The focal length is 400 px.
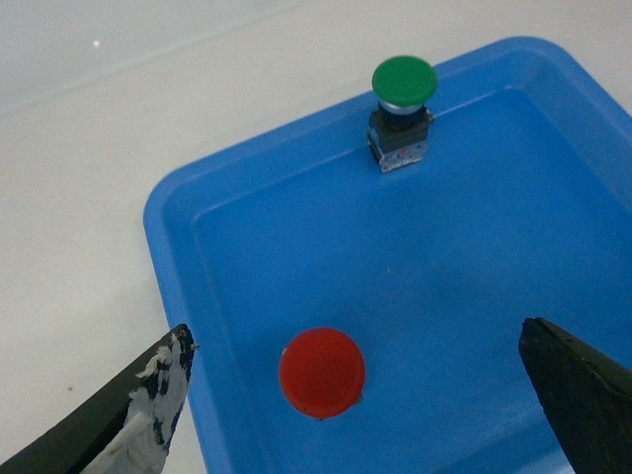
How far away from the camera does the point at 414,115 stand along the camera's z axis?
0.243m

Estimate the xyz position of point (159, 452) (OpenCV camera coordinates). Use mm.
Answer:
(-34, 42, 81)

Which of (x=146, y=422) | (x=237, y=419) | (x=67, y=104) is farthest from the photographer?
(x=67, y=104)

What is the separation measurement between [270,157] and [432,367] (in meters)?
0.179

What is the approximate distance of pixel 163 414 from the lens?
8.2 cm

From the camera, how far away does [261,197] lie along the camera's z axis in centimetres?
29.6

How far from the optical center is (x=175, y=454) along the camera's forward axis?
0.234 meters

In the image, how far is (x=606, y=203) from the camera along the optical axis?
0.271 metres

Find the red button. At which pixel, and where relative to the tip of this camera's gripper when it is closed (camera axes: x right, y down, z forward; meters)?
(322, 372), offset (-0.010, 0.032, 0.073)

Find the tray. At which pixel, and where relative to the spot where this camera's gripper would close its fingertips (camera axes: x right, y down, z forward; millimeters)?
(178,237), offset (-109, -29, 169)

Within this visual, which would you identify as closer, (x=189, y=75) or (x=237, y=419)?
(x=237, y=419)

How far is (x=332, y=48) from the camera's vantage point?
14.11 inches

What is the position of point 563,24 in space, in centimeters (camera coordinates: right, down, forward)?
(20.6, -19.5, 34.4)

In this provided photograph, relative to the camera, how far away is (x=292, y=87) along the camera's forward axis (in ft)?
1.123

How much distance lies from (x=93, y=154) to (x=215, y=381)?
0.762 ft

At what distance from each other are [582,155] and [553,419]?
0.855 feet

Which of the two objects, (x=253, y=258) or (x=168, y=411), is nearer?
(x=168, y=411)

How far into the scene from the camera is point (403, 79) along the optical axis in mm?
233

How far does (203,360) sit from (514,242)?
0.694ft
